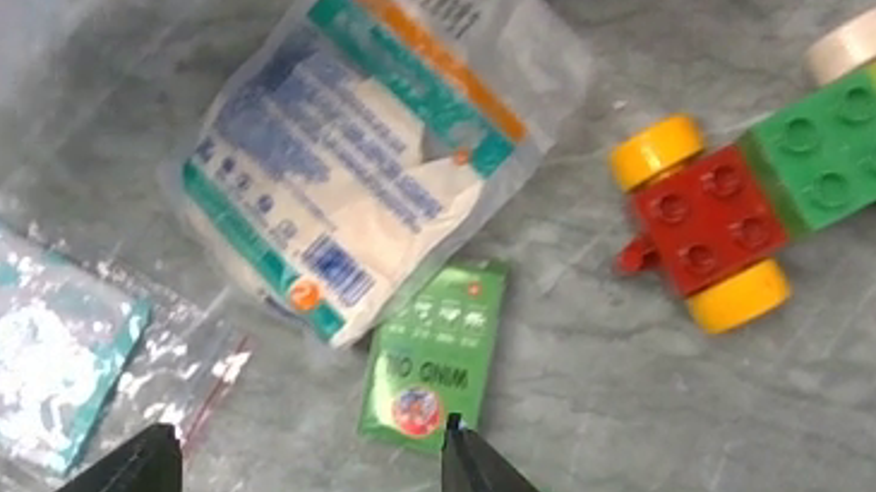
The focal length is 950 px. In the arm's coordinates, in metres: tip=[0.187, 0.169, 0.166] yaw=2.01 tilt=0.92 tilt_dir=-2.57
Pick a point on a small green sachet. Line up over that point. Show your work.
Small green sachet: pixel (430, 351)
Where the gripper would land: (412, 405)
Gap right in the image: about 0.005 m
Gap up in the image: about 0.016 m
Image right, in the arm's axes = (cos(yaw), sin(yaw)) = (cos(2.01), sin(2.01)) = (-0.425, 0.905)
Image up, in the arm's axes = (-sin(yaw), cos(yaw)) = (-0.905, -0.425)
Move = gap right * image right + gap up * image up = 0.005 * (-0.425, 0.905) + 0.016 * (-0.905, -0.425) = (-0.017, -0.002) m
New position = tip + move = (0.187, 0.169) + (-0.017, -0.002) = (0.170, 0.167) m
Distance to move = sqrt((-0.017)^2 + (-0.002)^2) = 0.017 m
Already lined up (within 0.02 m)? 0.017 < 0.02, so yes
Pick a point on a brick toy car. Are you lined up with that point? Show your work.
Brick toy car: pixel (814, 154)
Where the gripper would land: (412, 405)
Gap right in the image: about 0.107 m
Gap up in the image: about 0.066 m
Image right, in the arm's axes = (cos(yaw), sin(yaw)) = (cos(2.01), sin(2.01)) = (-0.425, 0.905)
Image up, in the arm's axes = (-sin(yaw), cos(yaw)) = (-0.905, -0.425)
Move = gap right * image right + gap up * image up = 0.107 * (-0.425, 0.905) + 0.066 * (-0.905, -0.425) = (-0.105, 0.069) m
New position = tip + move = (0.187, 0.169) + (-0.105, 0.069) = (0.082, 0.238) m
Distance to move = sqrt((-0.105)^2 + 0.069^2) = 0.126 m
Lined up (within 0.02 m)? 0.126 >= 0.02, so no
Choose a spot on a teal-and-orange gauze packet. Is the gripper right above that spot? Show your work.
Teal-and-orange gauze packet: pixel (361, 142)
Where the gripper would land: (412, 405)
Gap right in the image: about -0.015 m
Gap up in the image: about 0.080 m
Image right, in the arm's axes = (cos(yaw), sin(yaw)) = (cos(2.01), sin(2.01)) = (-0.425, 0.905)
Image up, in the arm's axes = (-sin(yaw), cos(yaw)) = (-0.905, -0.425)
Move = gap right * image right + gap up * image up = -0.015 * (-0.425, 0.905) + 0.080 * (-0.905, -0.425) = (-0.066, -0.048) m
New position = tip + move = (0.187, 0.169) + (-0.066, -0.048) = (0.121, 0.121) m
Distance to move = sqrt((-0.066)^2 + (-0.048)^2) = 0.082 m
Lined up (within 0.02 m)? 0.082 >= 0.02, so no
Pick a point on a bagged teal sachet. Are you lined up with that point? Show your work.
Bagged teal sachet: pixel (3, 346)
Where the gripper would land: (412, 405)
Gap right in the image: about -0.141 m
Gap up in the image: about 0.018 m
Image right, in the arm's axes = (cos(yaw), sin(yaw)) = (cos(2.01), sin(2.01)) = (-0.425, 0.905)
Image up, in the arm's axes = (-sin(yaw), cos(yaw)) = (-0.905, -0.425)
Move = gap right * image right + gap up * image up = -0.141 * (-0.425, 0.905) + 0.018 * (-0.905, -0.425) = (0.044, -0.135) m
New position = tip + move = (0.187, 0.169) + (0.044, -0.135) = (0.231, 0.034) m
Distance to move = sqrt(0.044^2 + (-0.135)^2) = 0.142 m
Lined up (within 0.02 m)? 0.142 >= 0.02, so no
